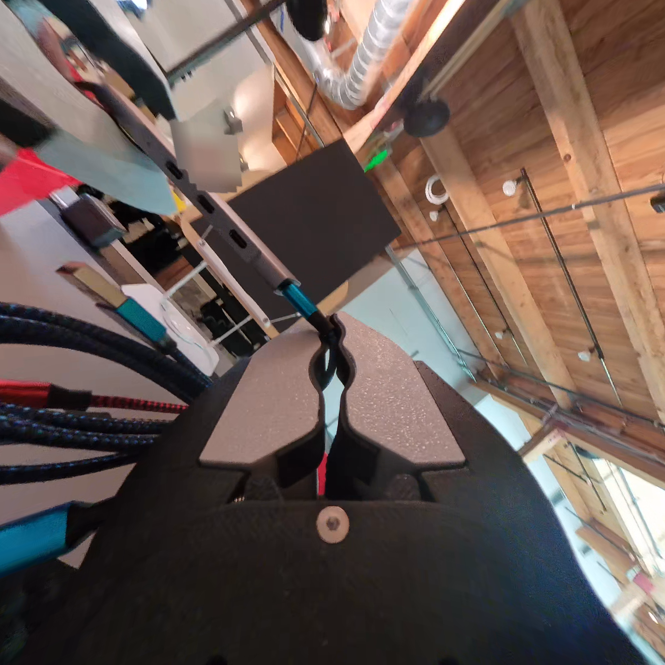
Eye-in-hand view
Question: How far into the scene is the hub seen at 230,230, counting from the camera?
Answer: 106 mm

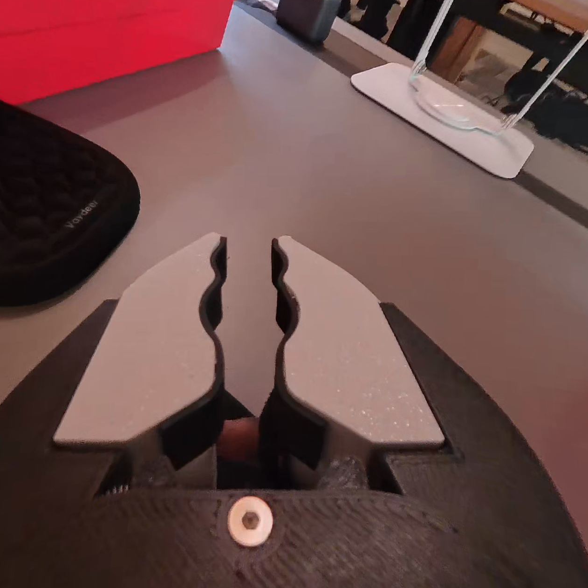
Question: How far into the scene is the white stand seen at 441,115, counting from the camera?
Answer: 471 mm

